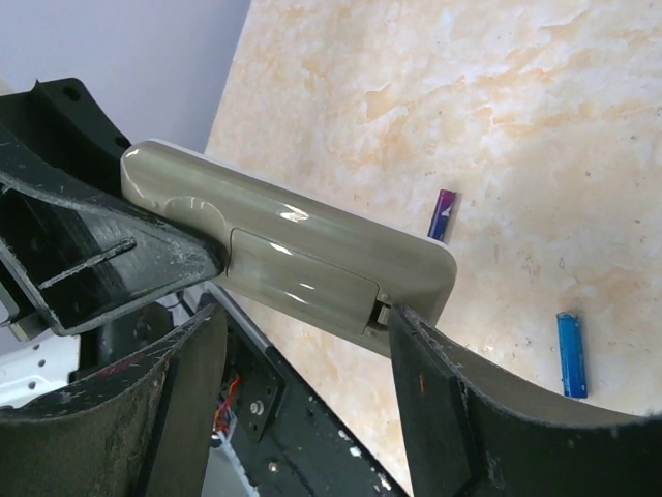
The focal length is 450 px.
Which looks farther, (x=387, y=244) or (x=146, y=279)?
(x=146, y=279)

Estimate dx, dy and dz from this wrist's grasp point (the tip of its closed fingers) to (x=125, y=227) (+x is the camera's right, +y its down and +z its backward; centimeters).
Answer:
(-6.8, -2.9, -1.4)

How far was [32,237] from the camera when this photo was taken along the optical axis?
0.577 feet

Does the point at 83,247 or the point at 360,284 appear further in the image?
the point at 83,247

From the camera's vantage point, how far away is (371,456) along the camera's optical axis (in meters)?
0.323

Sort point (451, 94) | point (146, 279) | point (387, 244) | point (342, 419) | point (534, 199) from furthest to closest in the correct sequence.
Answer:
point (342, 419) > point (451, 94) > point (534, 199) > point (146, 279) > point (387, 244)

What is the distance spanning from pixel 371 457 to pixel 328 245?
231mm

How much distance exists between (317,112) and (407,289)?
1.083 ft

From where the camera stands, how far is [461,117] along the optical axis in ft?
1.018

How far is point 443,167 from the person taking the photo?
316 millimetres

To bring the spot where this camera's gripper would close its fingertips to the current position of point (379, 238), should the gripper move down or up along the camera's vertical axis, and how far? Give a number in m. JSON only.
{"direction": "up", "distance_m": 0.025}

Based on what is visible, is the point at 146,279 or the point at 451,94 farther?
the point at 451,94

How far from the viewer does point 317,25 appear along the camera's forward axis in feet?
1.529

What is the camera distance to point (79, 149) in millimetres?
194

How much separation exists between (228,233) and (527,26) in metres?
0.243

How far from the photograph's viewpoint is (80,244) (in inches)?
6.89

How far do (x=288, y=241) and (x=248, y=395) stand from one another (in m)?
0.325

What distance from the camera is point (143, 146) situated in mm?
165

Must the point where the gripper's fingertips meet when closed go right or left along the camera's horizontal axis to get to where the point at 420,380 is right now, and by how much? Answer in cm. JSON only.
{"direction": "right", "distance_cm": 2.9}

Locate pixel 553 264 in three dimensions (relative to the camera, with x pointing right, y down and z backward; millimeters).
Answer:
(123, 9, -248)

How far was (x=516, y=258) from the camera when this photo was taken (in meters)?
0.265

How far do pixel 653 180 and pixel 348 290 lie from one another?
6.72 inches

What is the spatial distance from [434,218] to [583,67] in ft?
0.393

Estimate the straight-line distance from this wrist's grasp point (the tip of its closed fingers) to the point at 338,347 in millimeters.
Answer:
227

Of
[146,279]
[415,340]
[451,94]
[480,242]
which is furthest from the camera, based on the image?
[451,94]

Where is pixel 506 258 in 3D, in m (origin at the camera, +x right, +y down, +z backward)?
(0.105, 0.006, -0.270)

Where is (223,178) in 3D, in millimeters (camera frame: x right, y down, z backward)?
(-38, -25, -158)
